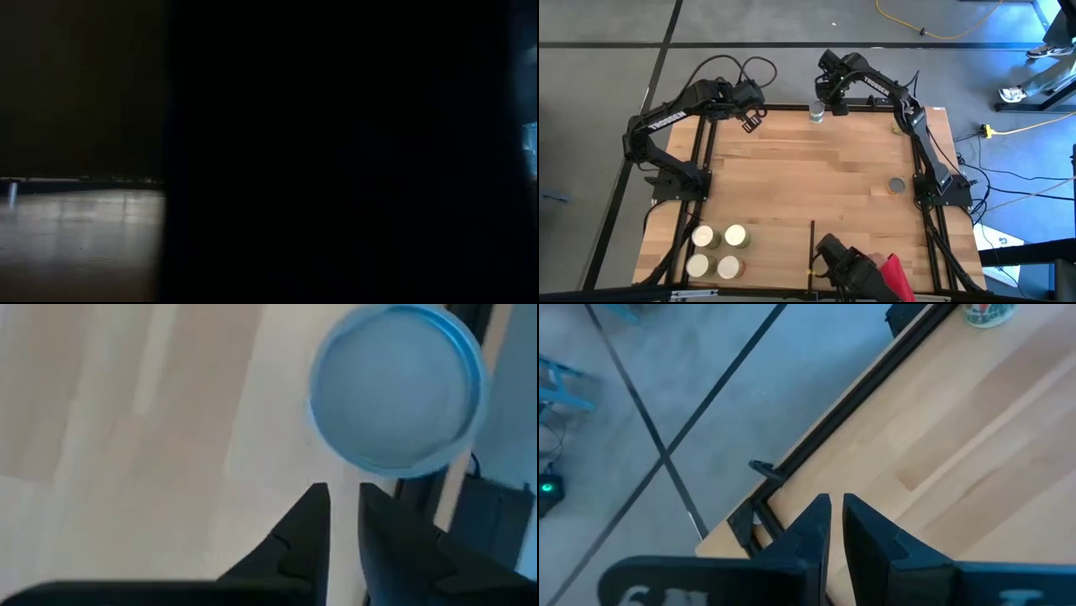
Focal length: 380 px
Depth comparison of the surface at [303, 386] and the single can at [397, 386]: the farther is the surface at [303, 386].
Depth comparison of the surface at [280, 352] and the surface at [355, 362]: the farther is the surface at [280, 352].
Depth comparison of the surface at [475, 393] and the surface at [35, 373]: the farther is the surface at [35, 373].
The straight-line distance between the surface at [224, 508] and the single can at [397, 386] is 126 millimetres.
